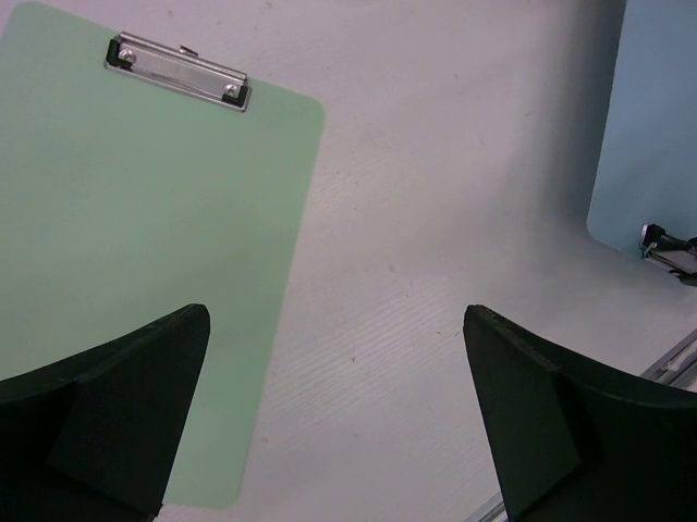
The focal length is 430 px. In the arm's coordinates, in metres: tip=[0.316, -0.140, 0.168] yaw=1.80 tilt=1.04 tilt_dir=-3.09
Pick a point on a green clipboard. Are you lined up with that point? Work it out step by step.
Green clipboard: at (154, 200)
Spot straight below the gripper: (277, 318)
Gap right in the image ≈ -0.089 m
Gap up in the image ≈ 0.082 m
Image right, in the arm's axes = (cos(yaw), sin(yaw)) = (cos(1.80), sin(1.80)) = (-0.227, 0.974)
Image up, in the arm's axes = (-sin(yaw), cos(yaw)) = (-0.974, -0.227)
Move = gap right × image right + gap up × image up = -0.089 × (-0.227, 0.974) + 0.082 × (-0.974, -0.227) = (-0.060, -0.105) m
New position = tip + move = (0.316, -0.140) + (-0.060, -0.105) = (0.256, -0.245) m
Distance to move = √((-0.060)² + (-0.105)²) = 0.121 m
Lined up (within 0.02 m)? 0.121 ≥ 0.02, so no
